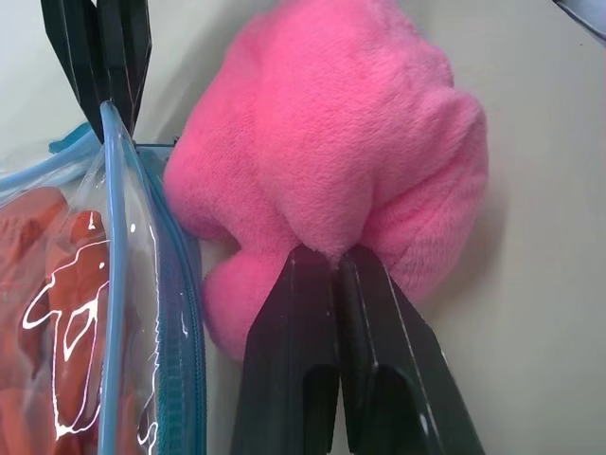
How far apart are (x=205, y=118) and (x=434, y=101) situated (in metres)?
0.07

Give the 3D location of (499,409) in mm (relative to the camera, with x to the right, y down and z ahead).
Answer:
(52, 48, 98)

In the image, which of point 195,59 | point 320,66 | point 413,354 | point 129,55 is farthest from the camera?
point 195,59

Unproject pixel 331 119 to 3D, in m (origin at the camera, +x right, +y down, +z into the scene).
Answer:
(0.006, -0.024, 0.081)

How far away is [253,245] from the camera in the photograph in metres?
0.10

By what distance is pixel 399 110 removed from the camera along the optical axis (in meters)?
0.08

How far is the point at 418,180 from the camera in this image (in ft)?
0.27

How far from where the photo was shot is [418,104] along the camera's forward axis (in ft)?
0.25

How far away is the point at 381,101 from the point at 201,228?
6.8 cm

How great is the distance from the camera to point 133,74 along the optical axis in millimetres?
138

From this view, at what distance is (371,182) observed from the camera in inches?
3.20

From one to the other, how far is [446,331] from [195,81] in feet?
0.66

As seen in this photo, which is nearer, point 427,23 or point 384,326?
point 384,326

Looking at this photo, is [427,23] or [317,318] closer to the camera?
[317,318]

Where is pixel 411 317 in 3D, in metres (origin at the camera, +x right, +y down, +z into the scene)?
(0.019, 0.016, 0.066)

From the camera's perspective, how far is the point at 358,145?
0.259 ft

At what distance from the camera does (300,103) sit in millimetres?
84

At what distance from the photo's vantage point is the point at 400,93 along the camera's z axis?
0.255ft

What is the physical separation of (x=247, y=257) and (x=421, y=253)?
0.157 feet

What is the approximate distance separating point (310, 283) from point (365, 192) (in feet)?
0.08

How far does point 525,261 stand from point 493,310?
0.74 inches

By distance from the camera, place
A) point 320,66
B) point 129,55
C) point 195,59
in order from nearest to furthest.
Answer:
point 320,66, point 129,55, point 195,59

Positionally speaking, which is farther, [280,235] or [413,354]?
[280,235]
